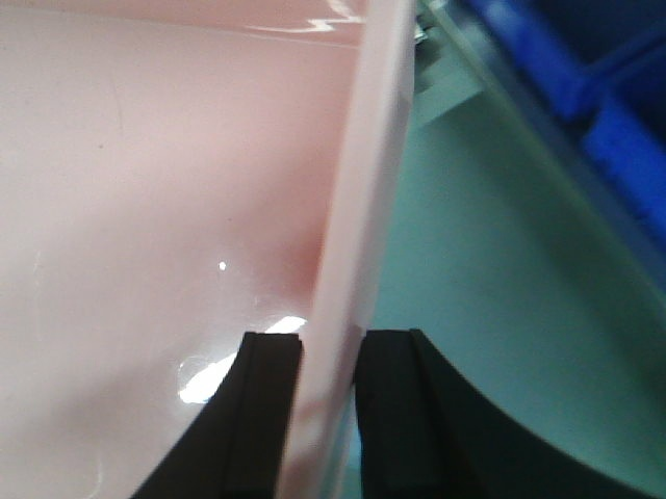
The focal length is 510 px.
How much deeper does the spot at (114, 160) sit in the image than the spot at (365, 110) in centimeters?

7.6

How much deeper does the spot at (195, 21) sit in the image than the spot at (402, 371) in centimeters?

11.6

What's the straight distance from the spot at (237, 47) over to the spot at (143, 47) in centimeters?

3.8

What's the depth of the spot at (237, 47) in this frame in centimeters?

20.7

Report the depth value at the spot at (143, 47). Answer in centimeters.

20.7

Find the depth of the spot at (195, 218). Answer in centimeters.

19.0

